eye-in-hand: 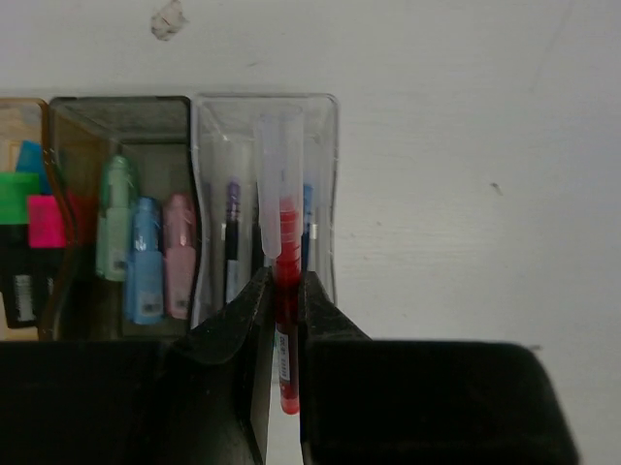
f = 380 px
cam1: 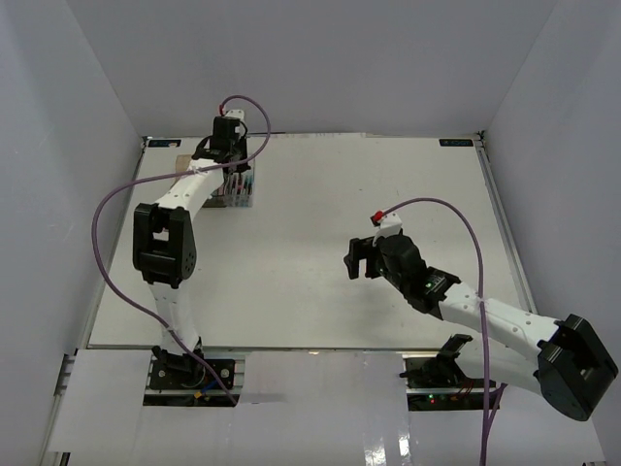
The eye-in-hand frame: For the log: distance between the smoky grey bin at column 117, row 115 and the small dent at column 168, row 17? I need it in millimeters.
97 mm.

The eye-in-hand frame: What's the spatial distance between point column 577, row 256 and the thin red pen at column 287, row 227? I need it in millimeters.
251 mm.

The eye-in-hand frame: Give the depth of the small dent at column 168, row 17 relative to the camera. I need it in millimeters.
274 mm.

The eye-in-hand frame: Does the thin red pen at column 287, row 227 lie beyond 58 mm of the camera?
Yes.

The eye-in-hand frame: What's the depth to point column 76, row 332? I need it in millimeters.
241 mm.

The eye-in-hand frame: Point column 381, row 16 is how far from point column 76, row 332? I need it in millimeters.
301 mm.

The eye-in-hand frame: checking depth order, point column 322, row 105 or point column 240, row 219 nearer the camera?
Point column 322, row 105.

